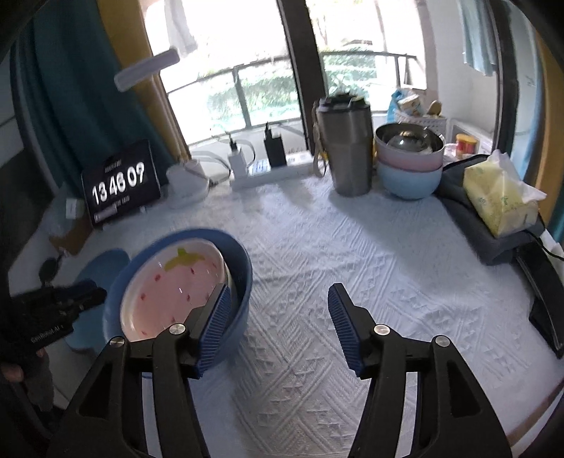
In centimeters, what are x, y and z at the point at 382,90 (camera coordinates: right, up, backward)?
(100.2, 135.3, -160.5)

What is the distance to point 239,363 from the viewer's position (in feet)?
0.603

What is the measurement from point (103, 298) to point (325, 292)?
24.7cm

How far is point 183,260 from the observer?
21.6cm

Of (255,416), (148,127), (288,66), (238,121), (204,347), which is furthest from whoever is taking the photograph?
(238,121)

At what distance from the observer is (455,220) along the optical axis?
9.87 inches

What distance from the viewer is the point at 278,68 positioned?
150.0 cm

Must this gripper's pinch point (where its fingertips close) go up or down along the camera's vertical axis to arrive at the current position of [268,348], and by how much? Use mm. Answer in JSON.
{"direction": "down", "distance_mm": 81}

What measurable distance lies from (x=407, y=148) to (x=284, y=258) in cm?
26.5

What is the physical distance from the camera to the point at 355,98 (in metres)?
0.263

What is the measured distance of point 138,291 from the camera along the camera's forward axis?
18.8cm

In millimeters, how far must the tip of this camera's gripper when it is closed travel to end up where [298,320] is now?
101

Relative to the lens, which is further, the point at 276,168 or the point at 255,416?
the point at 276,168

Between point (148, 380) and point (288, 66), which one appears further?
point (288, 66)

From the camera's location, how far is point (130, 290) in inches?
7.12

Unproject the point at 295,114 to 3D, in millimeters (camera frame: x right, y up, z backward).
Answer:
(153, 1066, -1802)

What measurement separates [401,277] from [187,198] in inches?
17.43

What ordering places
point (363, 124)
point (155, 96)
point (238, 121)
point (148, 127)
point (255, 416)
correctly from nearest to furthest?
point (255, 416), point (363, 124), point (155, 96), point (148, 127), point (238, 121)

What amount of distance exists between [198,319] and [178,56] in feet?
1.505

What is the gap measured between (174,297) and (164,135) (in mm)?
426

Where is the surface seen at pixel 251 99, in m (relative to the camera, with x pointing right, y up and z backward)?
(-0.245, 1.176, -1.693)

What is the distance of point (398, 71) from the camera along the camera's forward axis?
143.6 cm

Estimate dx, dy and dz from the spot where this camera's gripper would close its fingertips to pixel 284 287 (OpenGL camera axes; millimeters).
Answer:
(6, -30, -118)

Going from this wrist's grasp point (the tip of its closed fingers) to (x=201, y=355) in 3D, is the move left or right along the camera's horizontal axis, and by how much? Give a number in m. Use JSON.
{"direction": "left", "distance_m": 0.030}

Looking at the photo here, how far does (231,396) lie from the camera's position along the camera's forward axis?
15.6 cm

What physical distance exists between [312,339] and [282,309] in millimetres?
49

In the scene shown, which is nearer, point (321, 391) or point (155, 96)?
point (321, 391)
